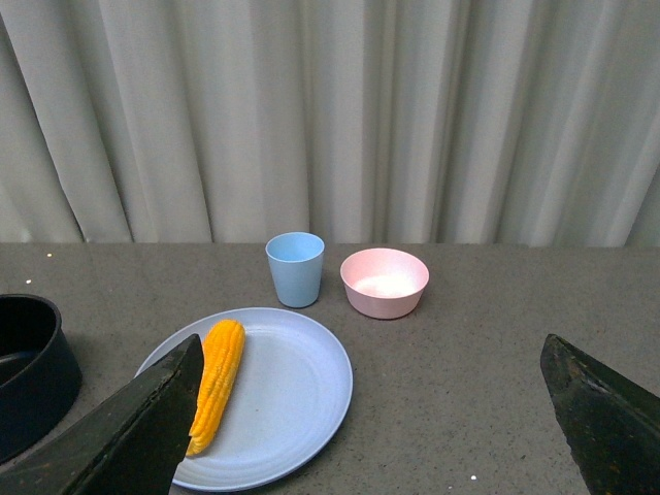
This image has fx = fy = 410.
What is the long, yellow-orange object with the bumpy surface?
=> It looks like an ear of corn.
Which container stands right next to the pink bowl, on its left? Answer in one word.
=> Cup
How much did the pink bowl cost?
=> I can't tell the bowl's price from a photo.
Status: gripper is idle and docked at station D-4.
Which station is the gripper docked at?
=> Station D-4
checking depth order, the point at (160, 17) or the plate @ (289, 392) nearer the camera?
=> The plate @ (289, 392).
